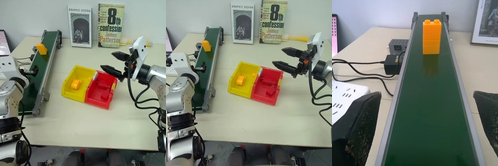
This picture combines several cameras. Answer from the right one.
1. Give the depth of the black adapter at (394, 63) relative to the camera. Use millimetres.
about 327 mm
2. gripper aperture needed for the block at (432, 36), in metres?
about 0.032 m
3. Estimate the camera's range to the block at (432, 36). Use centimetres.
about 24.9 cm
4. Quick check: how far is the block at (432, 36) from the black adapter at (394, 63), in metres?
about 0.120 m
